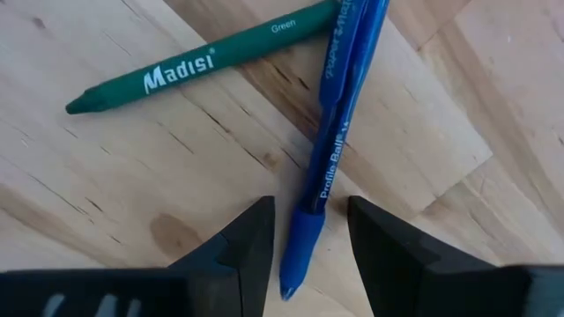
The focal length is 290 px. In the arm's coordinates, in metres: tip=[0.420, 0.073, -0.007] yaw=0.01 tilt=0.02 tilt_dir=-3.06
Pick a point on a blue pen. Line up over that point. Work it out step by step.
Blue pen: pixel (331, 151)
Where the gripper would land: (315, 208)
Gap right in the picture ≈ 0.004 m
Gap up in the picture ≈ 0.026 m
Picture right, in the arm's axes = (cos(yaw), sin(yaw)) = (cos(0.01), sin(0.01)) = (1.000, 0.010)
Picture up, in the arm's axes = (-sin(yaw), cos(yaw)) = (-0.010, 1.000)
Move = gap right × picture right + gap up × picture up = 0.004 × (1.000, 0.010) + 0.026 × (-0.010, 1.000) = (0.004, 0.026) m
Target = tip + move = (0.420, 0.073) + (0.004, 0.026) = (0.424, 0.099) m
Distance to move = √(0.004² + 0.026²) = 0.026 m
Lined up before the move (within 0.02 m)? 0.026 ≥ 0.02, so no
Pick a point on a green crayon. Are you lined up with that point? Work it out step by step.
Green crayon: pixel (198, 65)
Where the gripper would land: (315, 208)
Gap right in the picture ≈ -0.036 m
Gap up in the picture ≈ 0.052 m
Picture right, in the arm's axes = (cos(yaw), sin(yaw)) = (cos(0.01), sin(0.01)) = (1.000, 0.010)
Picture up, in the arm's axes = (-sin(yaw), cos(yaw)) = (-0.010, 1.000)
Move = gap right × picture right + gap up × picture up = -0.036 × (1.000, 0.010) + 0.052 × (-0.010, 1.000) = (-0.037, 0.052) m
Target = tip + move = (0.420, 0.073) + (-0.037, 0.052) = (0.383, 0.125) m
Distance to move = √((-0.037)² + 0.052²) = 0.064 m
Lined up (within 0.02 m)? 0.064 ≥ 0.02, so no
